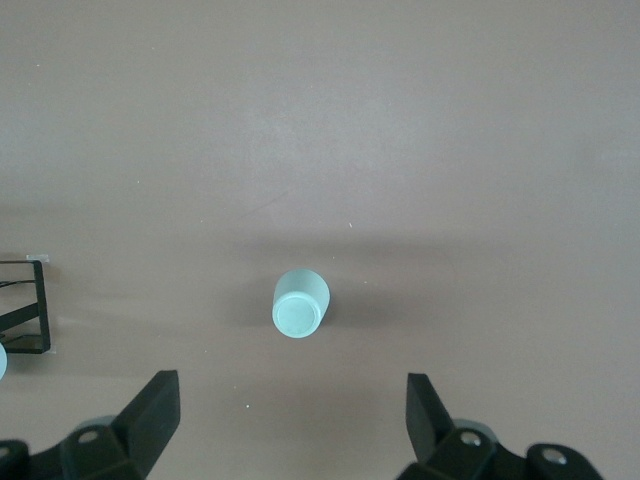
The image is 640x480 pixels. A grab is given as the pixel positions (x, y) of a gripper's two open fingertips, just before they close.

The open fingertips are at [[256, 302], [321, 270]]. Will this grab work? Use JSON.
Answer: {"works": false, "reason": "slips"}

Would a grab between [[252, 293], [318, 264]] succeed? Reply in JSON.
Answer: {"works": false, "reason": "slips"}

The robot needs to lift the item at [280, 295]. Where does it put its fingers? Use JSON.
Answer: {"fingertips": [[267, 295], [330, 312]]}

